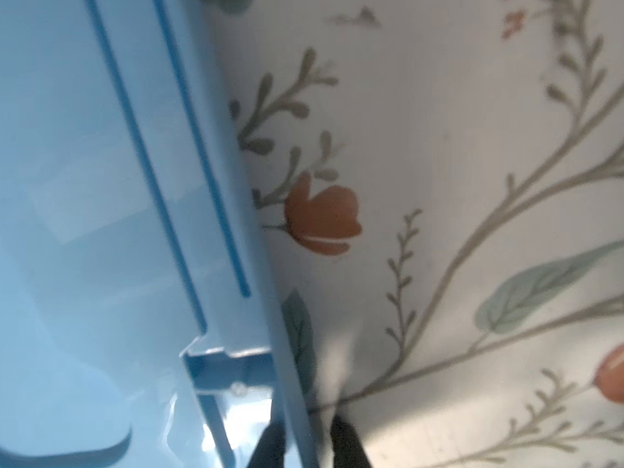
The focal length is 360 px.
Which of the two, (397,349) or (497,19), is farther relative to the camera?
(397,349)

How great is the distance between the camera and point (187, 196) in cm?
7.1

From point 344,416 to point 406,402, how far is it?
0.053 feet

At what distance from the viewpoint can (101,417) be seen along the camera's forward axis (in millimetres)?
95

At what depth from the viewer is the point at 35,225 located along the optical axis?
7.7cm

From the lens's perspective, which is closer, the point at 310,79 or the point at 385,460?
the point at 310,79

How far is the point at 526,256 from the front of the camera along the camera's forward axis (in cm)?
7.2

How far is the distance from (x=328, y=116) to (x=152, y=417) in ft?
0.269

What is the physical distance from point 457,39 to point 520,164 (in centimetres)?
2.4

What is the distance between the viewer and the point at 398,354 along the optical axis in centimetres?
8.3

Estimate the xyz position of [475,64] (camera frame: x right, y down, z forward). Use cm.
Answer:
(2.8, -2.7, 6.2)

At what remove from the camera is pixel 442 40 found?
2.42 inches

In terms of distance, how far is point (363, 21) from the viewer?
6.2cm

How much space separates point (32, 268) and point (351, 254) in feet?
0.234

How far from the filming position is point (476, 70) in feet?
0.204

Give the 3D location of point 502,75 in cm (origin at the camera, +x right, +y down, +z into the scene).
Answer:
(3.2, -2.5, 6.2)

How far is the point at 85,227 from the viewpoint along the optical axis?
76mm

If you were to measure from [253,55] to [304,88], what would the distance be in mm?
11

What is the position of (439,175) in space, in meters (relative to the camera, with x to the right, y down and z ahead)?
(0.024, -0.010, 0.069)

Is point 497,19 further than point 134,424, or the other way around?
point 134,424
